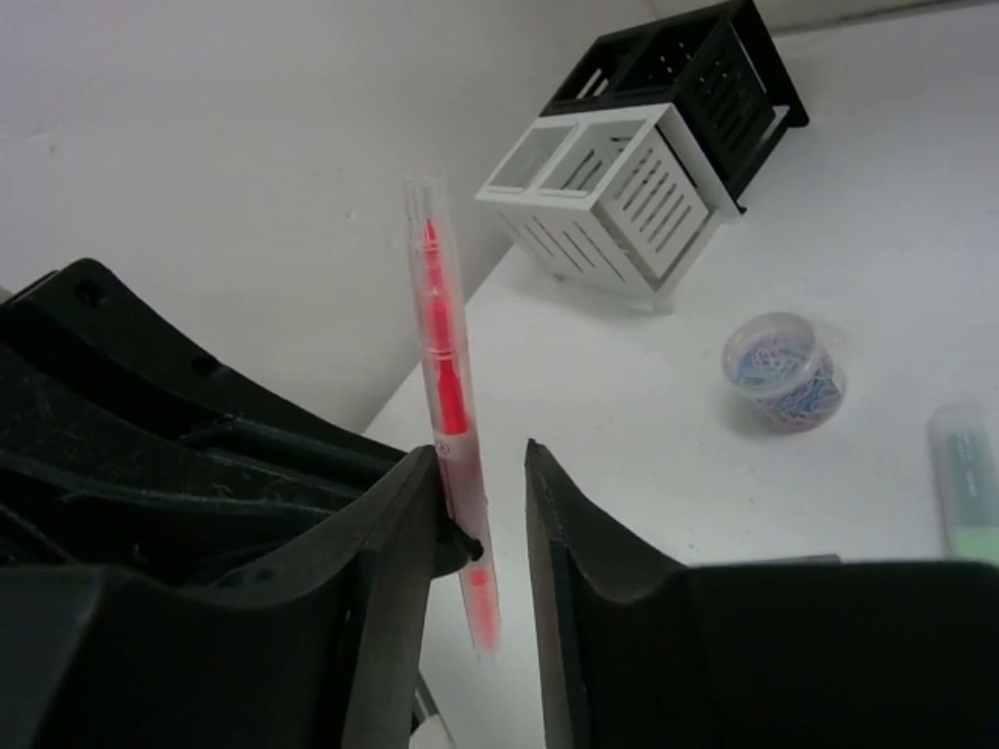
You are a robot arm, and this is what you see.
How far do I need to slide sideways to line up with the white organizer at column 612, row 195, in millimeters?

Right by 90 mm.

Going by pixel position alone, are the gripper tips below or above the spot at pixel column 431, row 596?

Above.

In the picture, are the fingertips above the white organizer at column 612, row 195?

No.

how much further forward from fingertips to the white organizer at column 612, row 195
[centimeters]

Approx. 32.2 cm.

